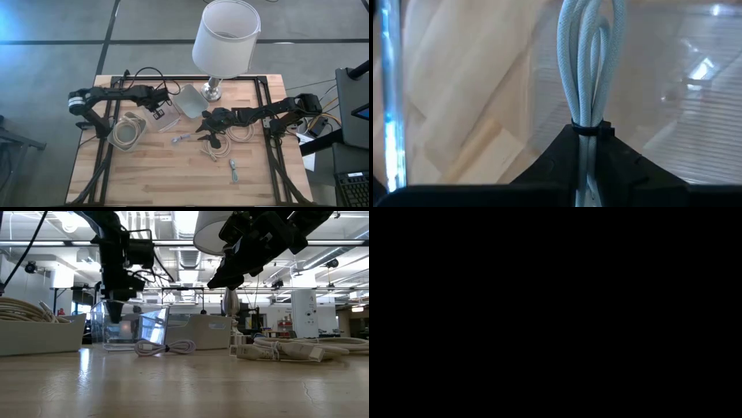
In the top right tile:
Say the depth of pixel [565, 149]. 8.0 centimetres
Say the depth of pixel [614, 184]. 7.1 centimetres
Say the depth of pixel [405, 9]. 23.2 centimetres
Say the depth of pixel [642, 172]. 6.4 centimetres
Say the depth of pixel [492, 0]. 20.8 centimetres
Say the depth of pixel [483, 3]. 21.1 centimetres
